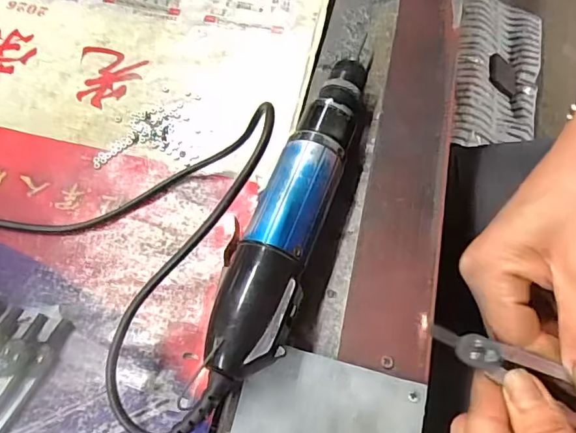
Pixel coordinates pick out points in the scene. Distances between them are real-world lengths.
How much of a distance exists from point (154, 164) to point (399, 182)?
0.16 m

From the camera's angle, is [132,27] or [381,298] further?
[132,27]

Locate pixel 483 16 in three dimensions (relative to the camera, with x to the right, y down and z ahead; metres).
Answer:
(0.429, -0.439, 1.088)

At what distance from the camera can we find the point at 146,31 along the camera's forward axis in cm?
37.1

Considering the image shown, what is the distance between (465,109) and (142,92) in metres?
0.79

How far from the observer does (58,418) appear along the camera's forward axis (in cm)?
26.0

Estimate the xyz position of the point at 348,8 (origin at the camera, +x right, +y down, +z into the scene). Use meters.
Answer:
(0.047, -0.162, 0.385)

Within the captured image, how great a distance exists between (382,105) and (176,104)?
144 millimetres

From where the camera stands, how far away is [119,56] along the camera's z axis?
14.19 inches

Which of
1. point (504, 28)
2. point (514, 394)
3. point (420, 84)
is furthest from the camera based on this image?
point (504, 28)

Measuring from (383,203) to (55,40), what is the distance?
10.53 inches

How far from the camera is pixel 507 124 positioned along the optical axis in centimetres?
100.2

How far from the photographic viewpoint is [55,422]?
259 mm

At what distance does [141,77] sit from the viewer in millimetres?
354

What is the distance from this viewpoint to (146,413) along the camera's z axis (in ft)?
0.86

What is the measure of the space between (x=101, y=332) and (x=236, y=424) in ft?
0.30

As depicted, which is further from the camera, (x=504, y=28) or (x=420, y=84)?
(x=504, y=28)

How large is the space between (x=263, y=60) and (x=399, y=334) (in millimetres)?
216

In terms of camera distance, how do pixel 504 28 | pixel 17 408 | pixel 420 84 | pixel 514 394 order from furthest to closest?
pixel 504 28 > pixel 420 84 > pixel 17 408 > pixel 514 394

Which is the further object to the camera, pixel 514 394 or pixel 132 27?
pixel 132 27

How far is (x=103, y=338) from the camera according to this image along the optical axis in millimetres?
277

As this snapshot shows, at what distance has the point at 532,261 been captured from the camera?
9.04 inches

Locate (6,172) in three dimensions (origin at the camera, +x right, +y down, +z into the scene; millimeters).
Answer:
(-183, -29, 322)
